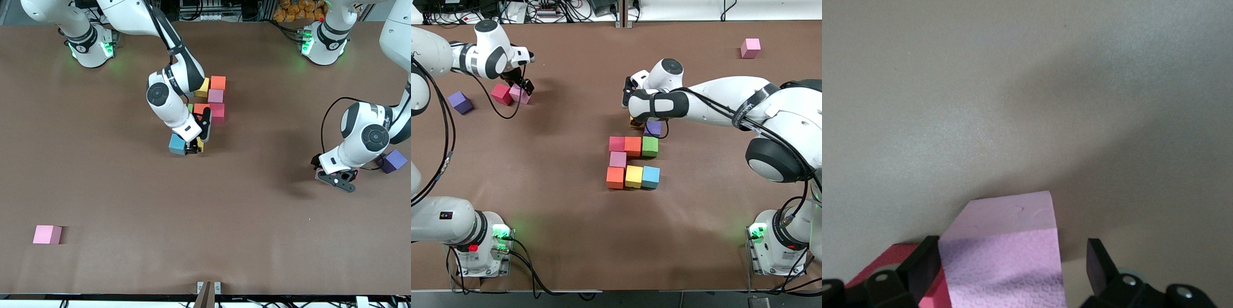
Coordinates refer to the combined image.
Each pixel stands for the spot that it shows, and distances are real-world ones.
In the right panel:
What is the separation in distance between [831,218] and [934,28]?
0.541 feet

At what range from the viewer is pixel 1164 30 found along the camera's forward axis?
0.161m

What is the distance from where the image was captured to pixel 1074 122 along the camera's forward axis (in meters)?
0.173

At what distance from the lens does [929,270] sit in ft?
0.445

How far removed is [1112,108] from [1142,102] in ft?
0.067

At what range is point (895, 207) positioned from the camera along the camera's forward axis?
0.189 metres

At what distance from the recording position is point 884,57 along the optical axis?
0.171 meters

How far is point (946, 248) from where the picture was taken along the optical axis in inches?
4.89

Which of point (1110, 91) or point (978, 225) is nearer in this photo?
point (978, 225)

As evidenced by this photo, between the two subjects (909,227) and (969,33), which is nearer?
(969,33)

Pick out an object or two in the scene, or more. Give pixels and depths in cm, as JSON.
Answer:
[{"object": "pink block", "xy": [1005, 256], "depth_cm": 12.3}]

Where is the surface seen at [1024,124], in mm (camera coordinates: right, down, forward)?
(-3, -22, 175)

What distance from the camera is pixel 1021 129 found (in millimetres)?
176

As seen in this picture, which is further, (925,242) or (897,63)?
(897,63)

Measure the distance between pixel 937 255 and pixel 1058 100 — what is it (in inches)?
4.90

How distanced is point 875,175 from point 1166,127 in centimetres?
21.4

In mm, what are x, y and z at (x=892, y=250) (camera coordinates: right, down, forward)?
(-104, 71, 187)

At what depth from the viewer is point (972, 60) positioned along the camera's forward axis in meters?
0.169
